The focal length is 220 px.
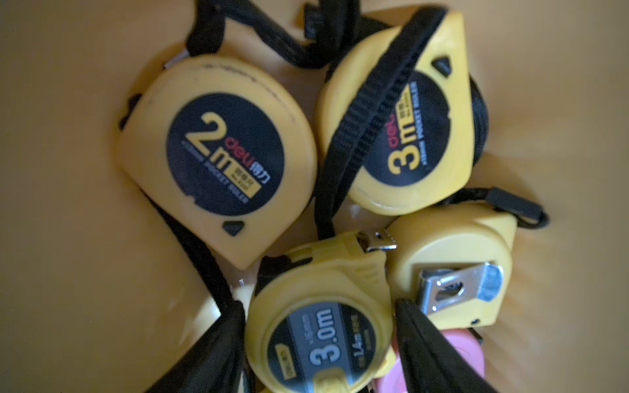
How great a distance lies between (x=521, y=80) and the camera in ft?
0.26

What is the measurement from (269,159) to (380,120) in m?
0.04

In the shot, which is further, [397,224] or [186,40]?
[397,224]

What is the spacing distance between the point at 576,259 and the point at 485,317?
4.1 centimetres

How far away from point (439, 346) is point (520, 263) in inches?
2.81

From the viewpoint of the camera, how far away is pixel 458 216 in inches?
3.61

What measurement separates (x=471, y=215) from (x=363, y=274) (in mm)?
54

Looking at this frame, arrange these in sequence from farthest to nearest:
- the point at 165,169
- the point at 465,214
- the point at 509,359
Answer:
the point at 509,359 → the point at 465,214 → the point at 165,169

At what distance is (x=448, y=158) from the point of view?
8.0 cm

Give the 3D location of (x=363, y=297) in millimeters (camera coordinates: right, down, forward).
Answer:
(16, 35, 78)

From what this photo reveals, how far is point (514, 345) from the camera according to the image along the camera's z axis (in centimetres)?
11.0

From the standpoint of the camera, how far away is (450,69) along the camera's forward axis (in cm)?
7.2

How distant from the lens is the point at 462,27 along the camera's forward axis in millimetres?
70

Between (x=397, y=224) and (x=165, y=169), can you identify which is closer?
(x=165, y=169)

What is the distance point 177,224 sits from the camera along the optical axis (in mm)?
83

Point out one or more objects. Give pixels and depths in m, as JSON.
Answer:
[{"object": "black strap", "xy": [368, 112], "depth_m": 0.069}, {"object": "metal clip", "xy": [469, 280], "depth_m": 0.092}]

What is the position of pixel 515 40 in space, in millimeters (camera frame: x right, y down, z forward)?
(68, -49, 76)

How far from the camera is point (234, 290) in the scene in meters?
0.10
